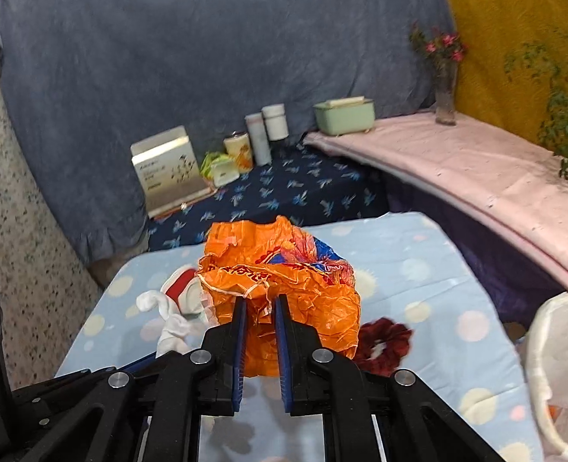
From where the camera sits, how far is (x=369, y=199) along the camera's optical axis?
0.808 m

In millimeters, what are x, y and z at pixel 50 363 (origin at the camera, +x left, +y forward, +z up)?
(559, 398, -320)

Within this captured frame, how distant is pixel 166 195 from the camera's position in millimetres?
790

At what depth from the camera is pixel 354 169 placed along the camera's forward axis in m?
0.791

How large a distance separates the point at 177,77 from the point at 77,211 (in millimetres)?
562

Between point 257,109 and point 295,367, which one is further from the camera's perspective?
point 257,109

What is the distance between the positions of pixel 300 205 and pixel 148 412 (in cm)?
66.2

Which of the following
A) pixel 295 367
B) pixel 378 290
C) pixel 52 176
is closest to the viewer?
pixel 295 367

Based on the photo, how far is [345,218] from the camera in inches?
31.57

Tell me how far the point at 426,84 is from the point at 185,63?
1.015m

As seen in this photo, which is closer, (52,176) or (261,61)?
(52,176)

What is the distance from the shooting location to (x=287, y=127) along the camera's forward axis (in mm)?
970

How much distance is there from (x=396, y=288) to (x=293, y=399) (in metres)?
0.318

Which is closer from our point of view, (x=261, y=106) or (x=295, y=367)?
(x=295, y=367)

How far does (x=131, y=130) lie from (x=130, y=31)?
0.356 metres

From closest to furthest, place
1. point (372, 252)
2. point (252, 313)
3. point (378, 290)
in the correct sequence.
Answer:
point (252, 313) < point (378, 290) < point (372, 252)

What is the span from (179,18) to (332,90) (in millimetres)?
624

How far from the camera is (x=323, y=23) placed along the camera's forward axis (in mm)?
770

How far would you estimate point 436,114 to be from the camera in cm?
92.7

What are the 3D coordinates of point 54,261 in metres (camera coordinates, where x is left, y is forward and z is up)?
(0.658, 0.557, -0.083)

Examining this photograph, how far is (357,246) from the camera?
43.1cm

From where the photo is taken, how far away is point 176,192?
79.1cm

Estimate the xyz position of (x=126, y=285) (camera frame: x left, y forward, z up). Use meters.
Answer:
(0.321, 0.472, -0.110)
